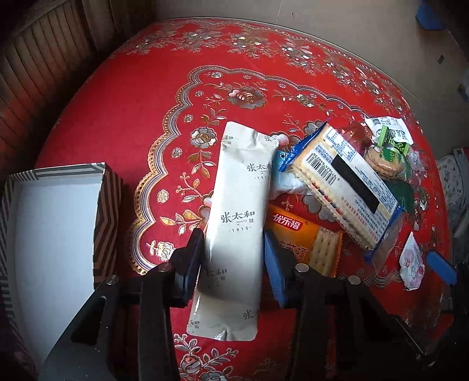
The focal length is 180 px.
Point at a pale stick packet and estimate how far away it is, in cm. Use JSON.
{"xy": [227, 298], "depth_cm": 9.4}
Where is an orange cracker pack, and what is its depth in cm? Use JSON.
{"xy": [316, 246], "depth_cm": 12.6}
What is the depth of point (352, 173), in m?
0.126
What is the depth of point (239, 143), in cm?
13.8
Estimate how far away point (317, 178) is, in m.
0.128
